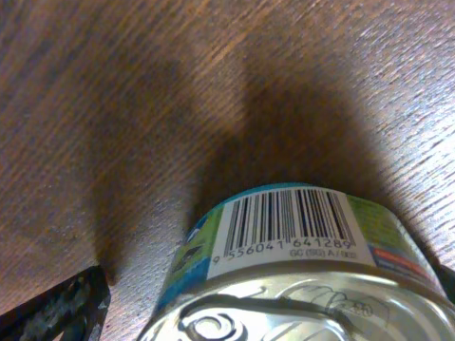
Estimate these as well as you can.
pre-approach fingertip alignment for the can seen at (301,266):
6 millimeters right and 34 millimeters up
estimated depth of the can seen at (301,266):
53 millimeters
